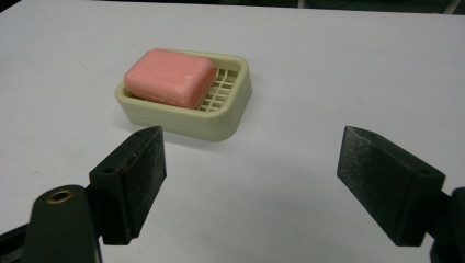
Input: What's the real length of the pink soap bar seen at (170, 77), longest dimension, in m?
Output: about 0.079 m
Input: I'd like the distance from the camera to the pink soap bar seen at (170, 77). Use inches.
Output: about 8.4 in
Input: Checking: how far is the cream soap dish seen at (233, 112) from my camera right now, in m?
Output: about 0.209 m
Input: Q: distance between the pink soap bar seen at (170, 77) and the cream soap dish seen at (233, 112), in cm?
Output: about 6.4 cm
